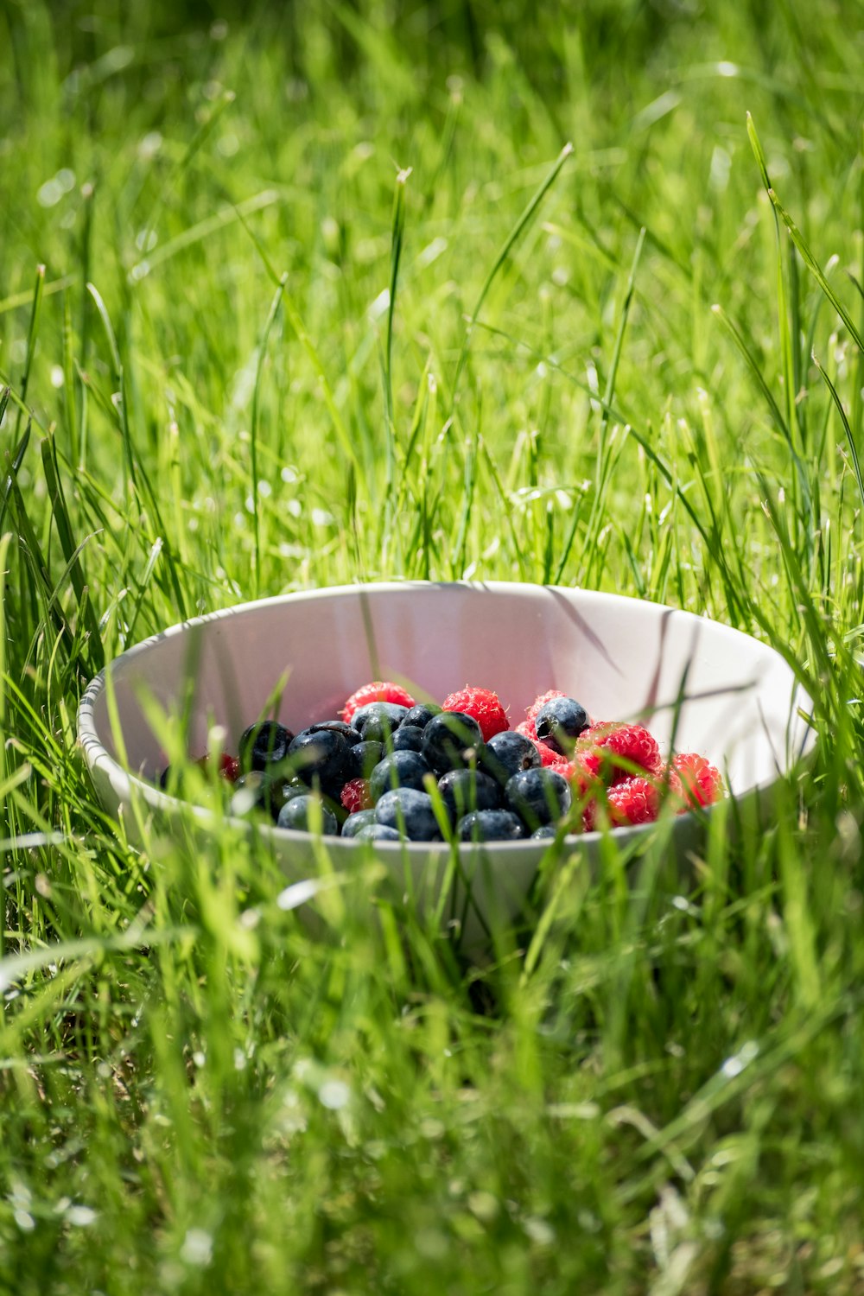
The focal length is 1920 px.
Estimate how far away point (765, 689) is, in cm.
44.1
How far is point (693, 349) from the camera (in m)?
0.631
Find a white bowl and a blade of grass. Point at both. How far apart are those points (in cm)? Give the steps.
White bowl: pixel (441, 660), depth ≈ 50.2 cm
Blade of grass: pixel (504, 257), depth ≈ 52.4 cm
Gap across the image ≈ 11.1 cm
Depth gap = 52.4 - 50.2 = 2.2 cm
Distance = √(gap across the image² + depth gap²) = √(11.1² + 2.2²) = 11.3 cm
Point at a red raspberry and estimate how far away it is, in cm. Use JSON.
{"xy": [618, 746], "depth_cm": 43.6}
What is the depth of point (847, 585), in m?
0.484
